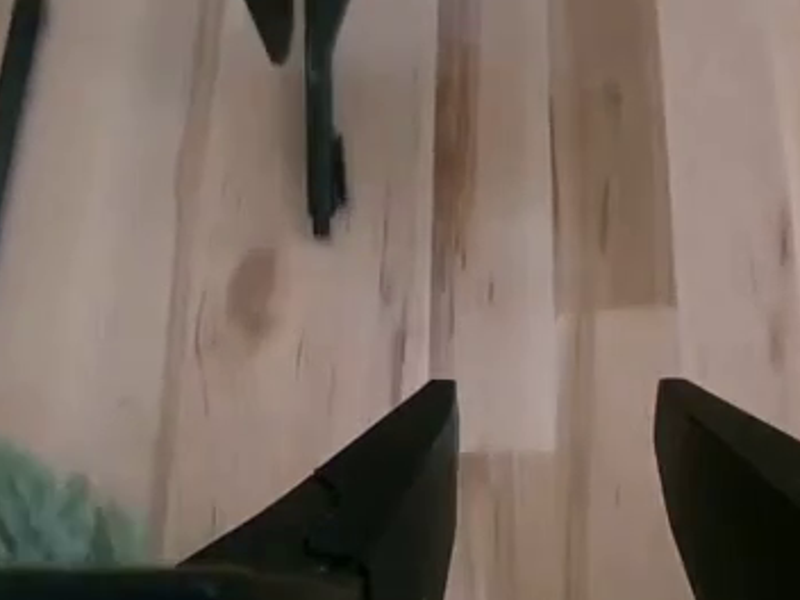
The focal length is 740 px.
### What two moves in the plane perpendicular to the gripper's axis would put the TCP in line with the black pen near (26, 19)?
left by 20.8 cm; up by 5.2 cm

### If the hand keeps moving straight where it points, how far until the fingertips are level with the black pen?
22.7 cm

